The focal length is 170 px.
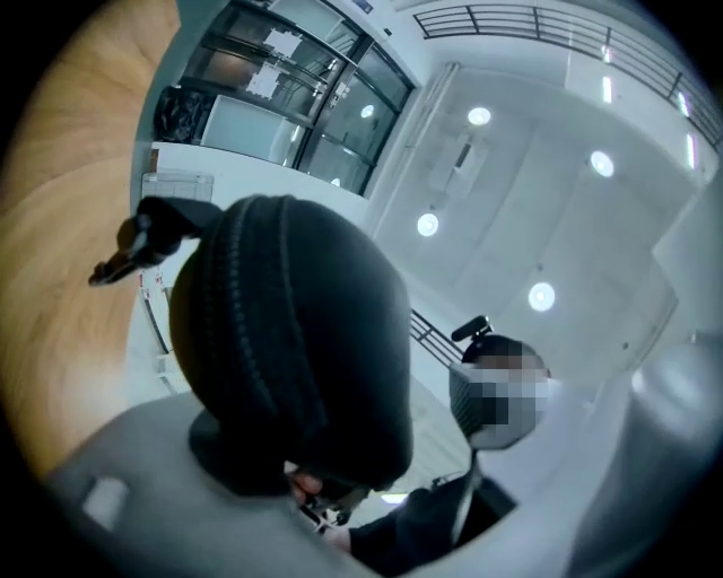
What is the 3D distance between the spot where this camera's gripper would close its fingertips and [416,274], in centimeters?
450.4

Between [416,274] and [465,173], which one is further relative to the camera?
[416,274]

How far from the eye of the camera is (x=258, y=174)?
7.064ft

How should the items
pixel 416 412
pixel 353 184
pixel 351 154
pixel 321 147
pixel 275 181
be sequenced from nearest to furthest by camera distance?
pixel 416 412 < pixel 275 181 < pixel 321 147 < pixel 351 154 < pixel 353 184

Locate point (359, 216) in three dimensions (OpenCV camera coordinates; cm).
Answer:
(-23.5, -182.4, 420.9)

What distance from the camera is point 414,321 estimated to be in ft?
8.380

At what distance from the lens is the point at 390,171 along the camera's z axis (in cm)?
385.8

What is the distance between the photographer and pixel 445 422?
127.7cm

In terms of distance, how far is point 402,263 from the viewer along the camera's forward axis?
4.504 meters

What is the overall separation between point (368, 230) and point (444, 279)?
2396mm

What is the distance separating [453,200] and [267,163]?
4008mm

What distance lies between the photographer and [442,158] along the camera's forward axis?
3.456 metres

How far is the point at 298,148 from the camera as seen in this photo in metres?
2.558

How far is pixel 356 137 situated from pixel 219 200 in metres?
3.106

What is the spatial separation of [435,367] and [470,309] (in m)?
3.142

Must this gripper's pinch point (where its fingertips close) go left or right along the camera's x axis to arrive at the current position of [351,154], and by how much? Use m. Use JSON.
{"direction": "left", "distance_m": 0.401}

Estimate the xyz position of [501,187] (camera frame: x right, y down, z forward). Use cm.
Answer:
(300.8, -225.4, 297.9)

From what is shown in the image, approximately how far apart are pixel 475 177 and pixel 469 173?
6.79 inches

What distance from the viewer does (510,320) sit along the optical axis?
345.8 centimetres

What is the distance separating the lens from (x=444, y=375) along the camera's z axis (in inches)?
62.88

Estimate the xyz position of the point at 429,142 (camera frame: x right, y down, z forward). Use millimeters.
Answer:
(1584, -3756, 3515)

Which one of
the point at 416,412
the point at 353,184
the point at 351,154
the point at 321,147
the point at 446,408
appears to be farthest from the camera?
the point at 353,184

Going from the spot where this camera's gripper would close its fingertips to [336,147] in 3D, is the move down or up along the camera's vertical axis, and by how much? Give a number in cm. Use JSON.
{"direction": "up", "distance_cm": 303.9}

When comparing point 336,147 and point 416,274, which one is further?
point 416,274

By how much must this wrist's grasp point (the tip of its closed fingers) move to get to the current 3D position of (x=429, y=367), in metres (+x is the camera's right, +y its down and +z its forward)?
(0.624, 0.790, 1.508)

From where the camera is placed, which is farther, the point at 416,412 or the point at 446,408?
the point at 416,412

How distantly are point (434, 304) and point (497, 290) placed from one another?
1620 millimetres
